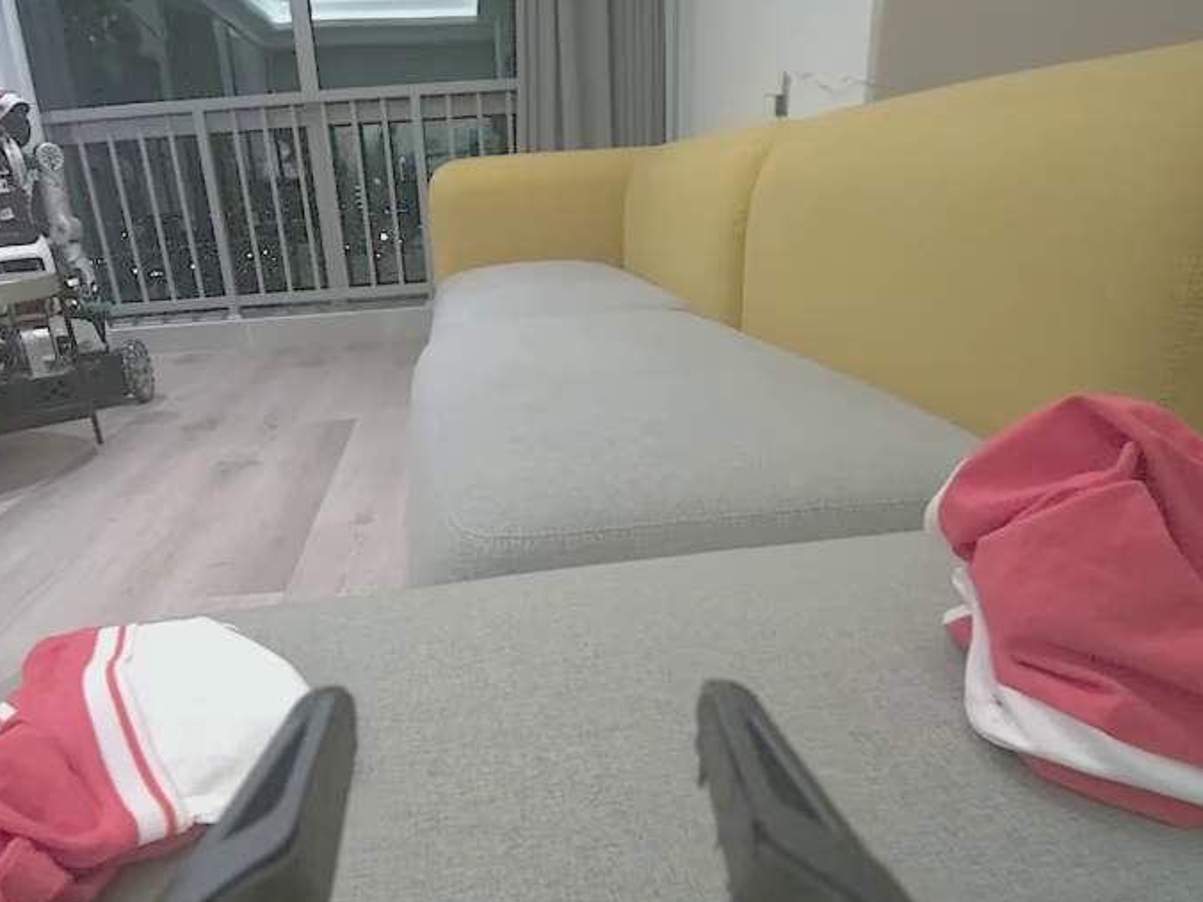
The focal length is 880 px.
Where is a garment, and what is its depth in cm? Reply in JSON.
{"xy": [1171, 692], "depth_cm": 28.0}
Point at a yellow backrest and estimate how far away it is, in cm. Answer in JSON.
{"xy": [1187, 226], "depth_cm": 64.5}
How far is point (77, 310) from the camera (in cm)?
260.8
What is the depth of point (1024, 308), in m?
0.817
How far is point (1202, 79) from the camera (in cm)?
65.0
